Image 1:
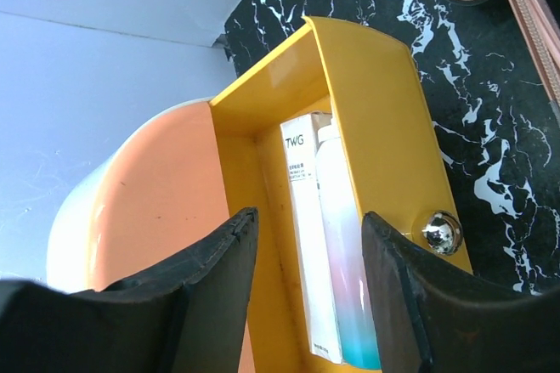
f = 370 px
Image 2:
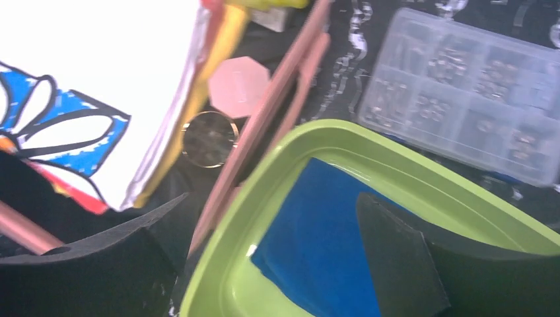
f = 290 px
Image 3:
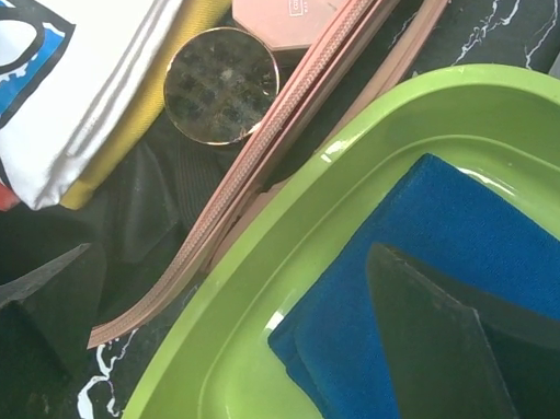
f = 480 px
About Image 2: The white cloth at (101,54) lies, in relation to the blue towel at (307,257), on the left side of it in the image.
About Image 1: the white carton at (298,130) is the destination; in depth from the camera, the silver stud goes farther
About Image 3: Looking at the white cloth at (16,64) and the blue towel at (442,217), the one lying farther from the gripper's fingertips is the white cloth.
